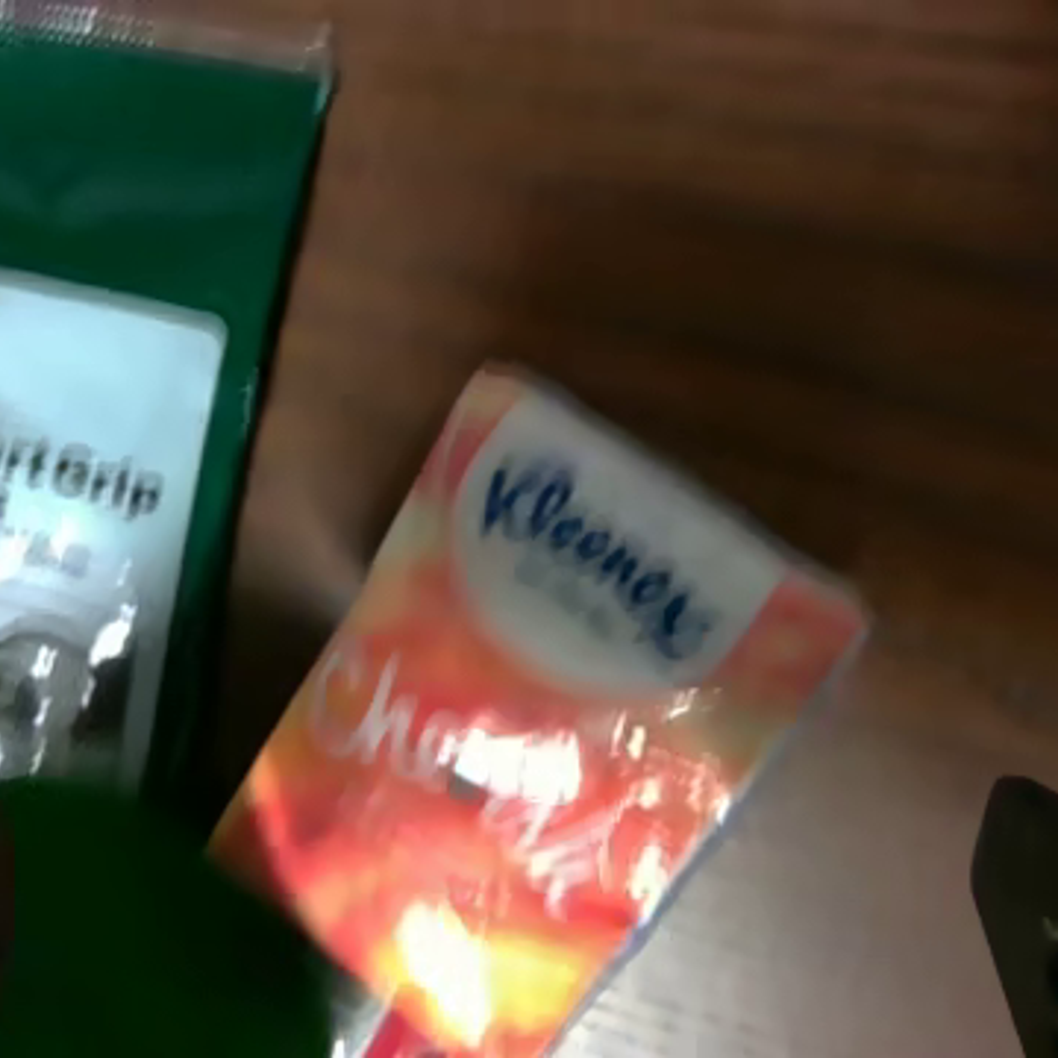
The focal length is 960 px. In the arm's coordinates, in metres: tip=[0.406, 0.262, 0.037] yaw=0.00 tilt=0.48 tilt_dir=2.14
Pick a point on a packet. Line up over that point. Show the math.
Packet: at (586, 650)
Spot straight below the gripper: (514, 819)
Error right in the picture ~ 0.008 m
Error up in the picture ~ 0.020 m
Picture right, in the arm's axes = (cos(yaw), sin(yaw)) = (cos(0.00), sin(0.00)) = (1.000, 0.000)
Picture up, in the arm's axes = (-sin(yaw), cos(yaw)) = (0.000, 1.000)
Move = error right * picture right + error up * picture up = 0.008 * (1.000, 0.000) + 0.020 * (0.000, 1.000) = (0.008, 0.020) m
New position = tip + move = (0.406, 0.262) + (0.008, 0.020) = (0.414, 0.282) m
Length of the move = sqrt(0.008**2 + 0.020**2) = 0.022 m
Lined up before the move (within 0.02 m)? 0.022 >= 0.02, so no
